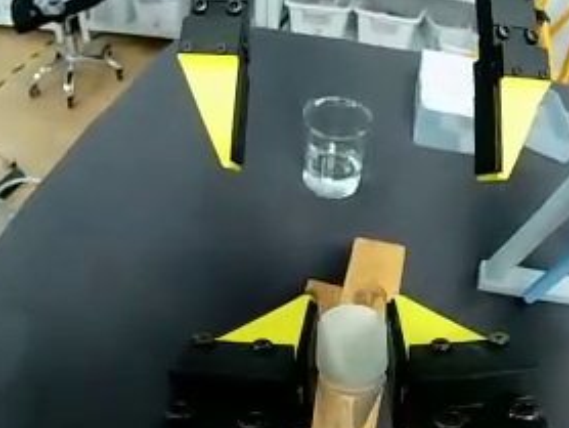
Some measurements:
Prompt: How far back from the lens is the spot at (215, 140)? [millimeters]
Response: 131

Prompt: Is the spot at (207, 240) at a shallower depth than the spot at (86, 111)? (yes/no)
Response: yes

Prompt: Camera-to-spot at (52, 52) range? [millimeters]
Response: 2167

